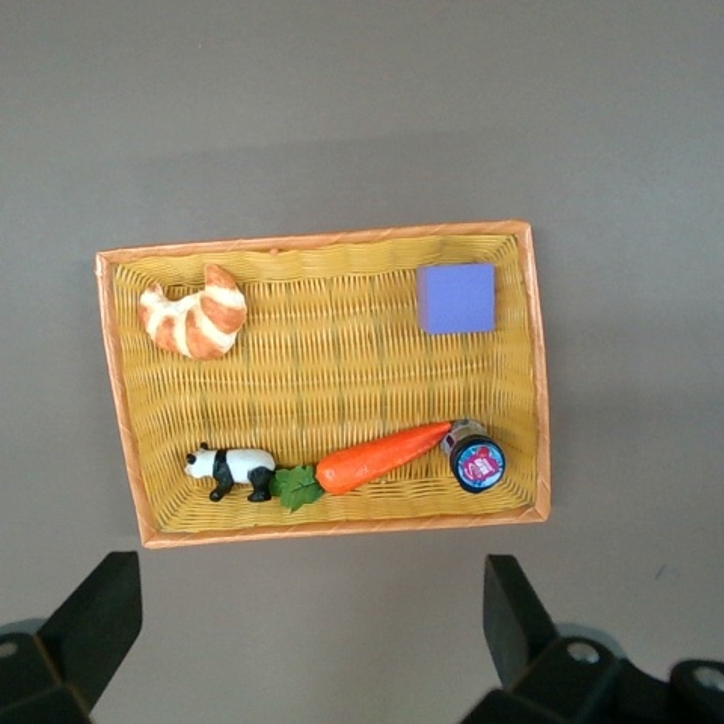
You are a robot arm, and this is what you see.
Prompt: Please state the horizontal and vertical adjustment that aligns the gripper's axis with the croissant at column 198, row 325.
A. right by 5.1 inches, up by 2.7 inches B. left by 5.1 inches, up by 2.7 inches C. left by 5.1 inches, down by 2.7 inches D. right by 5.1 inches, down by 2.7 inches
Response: B

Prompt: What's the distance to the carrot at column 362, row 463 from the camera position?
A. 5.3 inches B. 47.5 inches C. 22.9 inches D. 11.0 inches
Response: C

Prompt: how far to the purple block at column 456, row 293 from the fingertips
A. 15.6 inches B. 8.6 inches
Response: A

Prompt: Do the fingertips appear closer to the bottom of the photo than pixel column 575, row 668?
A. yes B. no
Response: B

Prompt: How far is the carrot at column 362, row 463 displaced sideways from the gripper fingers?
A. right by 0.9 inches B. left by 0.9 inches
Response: A

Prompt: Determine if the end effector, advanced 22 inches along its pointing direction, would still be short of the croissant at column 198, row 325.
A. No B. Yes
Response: A

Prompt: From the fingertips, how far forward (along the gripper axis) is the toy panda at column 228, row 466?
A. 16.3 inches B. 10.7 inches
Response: A

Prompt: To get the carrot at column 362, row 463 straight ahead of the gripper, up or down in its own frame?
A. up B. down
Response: B

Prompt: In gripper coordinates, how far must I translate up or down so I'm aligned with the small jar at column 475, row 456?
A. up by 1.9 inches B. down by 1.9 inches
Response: B

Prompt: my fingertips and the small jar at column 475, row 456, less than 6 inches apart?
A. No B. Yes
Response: A

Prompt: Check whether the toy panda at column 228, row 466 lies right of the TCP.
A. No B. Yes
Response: A

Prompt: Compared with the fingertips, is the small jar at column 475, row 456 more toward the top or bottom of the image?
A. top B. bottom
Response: A

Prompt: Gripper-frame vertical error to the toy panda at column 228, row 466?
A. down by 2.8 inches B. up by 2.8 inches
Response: A

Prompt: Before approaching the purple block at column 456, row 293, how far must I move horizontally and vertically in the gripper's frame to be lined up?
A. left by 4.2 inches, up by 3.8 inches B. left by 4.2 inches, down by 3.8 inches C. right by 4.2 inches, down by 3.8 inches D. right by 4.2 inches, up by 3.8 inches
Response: D

